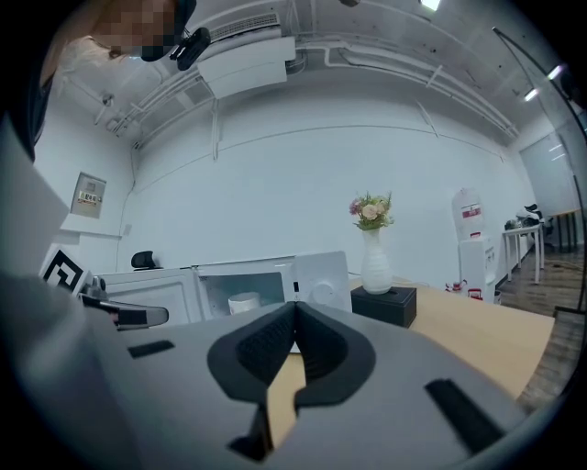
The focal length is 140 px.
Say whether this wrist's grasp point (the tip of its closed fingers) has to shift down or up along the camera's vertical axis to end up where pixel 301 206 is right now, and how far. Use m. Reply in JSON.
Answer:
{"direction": "up", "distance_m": 0.277}

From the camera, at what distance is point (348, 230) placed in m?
1.048

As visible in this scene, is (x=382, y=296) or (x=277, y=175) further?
(x=277, y=175)

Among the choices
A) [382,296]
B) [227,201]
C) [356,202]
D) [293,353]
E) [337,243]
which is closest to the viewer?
[293,353]

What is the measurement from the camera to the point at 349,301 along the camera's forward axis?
0.229 metres

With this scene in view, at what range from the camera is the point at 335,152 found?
1146 millimetres

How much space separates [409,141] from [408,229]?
3.372 ft

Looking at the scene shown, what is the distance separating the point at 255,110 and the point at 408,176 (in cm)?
186.2

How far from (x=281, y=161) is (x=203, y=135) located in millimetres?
1210

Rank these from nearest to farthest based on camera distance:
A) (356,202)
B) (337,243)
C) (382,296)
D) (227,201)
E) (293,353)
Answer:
1. (293,353)
2. (382,296)
3. (356,202)
4. (337,243)
5. (227,201)

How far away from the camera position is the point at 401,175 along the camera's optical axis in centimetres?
106.6

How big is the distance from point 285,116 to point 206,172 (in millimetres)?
1056

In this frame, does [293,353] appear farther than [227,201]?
No

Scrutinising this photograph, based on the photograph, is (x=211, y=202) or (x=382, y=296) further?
(x=211, y=202)

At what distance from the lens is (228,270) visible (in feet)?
1.105

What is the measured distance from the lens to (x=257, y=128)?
1266 mm

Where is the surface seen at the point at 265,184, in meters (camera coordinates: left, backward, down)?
(0.273, -1.154, -0.436)

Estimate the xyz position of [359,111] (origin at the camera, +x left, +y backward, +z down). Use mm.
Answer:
(-729, -1201, -1412)

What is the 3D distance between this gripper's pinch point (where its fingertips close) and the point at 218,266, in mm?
319

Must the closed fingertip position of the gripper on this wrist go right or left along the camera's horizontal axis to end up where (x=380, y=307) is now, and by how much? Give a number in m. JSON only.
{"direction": "right", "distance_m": 0.238}

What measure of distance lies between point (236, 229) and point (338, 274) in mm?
1068

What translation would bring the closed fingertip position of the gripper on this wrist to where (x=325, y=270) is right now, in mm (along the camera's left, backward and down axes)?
(-59, -139, 14)

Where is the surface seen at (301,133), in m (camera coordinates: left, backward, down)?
(-0.046, -1.208, -1.005)

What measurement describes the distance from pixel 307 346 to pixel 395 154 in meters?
1.659

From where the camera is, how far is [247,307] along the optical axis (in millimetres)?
352

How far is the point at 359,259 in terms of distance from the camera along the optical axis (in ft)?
3.333

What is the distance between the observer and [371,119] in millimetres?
1174
